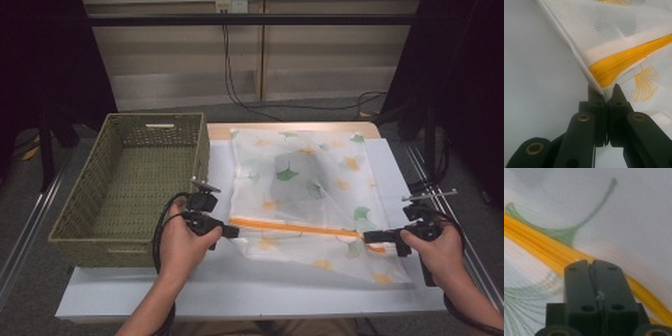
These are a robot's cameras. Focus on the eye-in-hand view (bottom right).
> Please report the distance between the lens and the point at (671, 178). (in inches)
5.4 inches
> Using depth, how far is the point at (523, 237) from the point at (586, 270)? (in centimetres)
6.3 centimetres
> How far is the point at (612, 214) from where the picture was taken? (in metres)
0.143 metres
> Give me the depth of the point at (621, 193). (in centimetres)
14.4 centimetres
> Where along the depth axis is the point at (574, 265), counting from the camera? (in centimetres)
11.7 centimetres
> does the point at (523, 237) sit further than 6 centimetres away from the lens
yes
